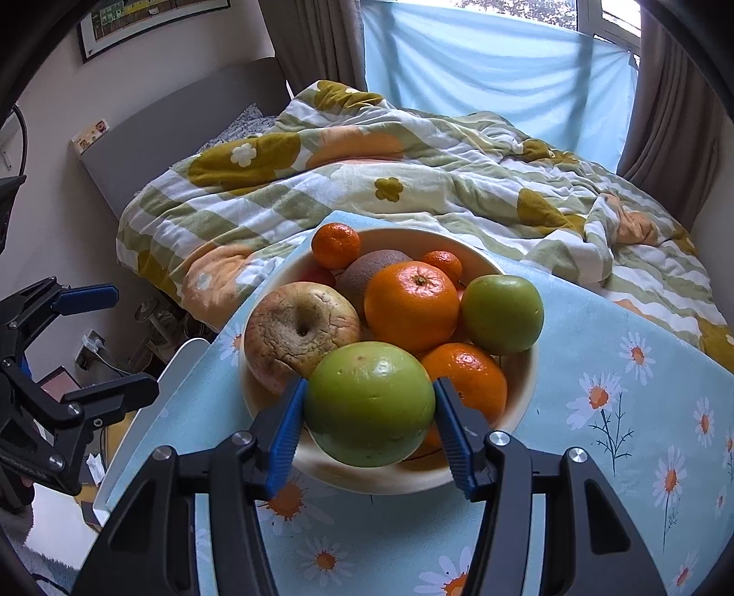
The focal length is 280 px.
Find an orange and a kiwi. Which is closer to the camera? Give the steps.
Orange: pixel (411, 300), depth: about 15.2 cm
Kiwi: pixel (353, 282), depth: about 19.5 cm
Depths: 15.2 < 19.5
Answer: orange
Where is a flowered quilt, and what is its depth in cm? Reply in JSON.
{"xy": [207, 230], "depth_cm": 60.2}
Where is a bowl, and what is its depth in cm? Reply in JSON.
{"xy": [424, 470], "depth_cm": 13.4}
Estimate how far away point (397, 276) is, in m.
0.16
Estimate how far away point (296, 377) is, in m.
0.12
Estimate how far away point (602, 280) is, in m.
0.42
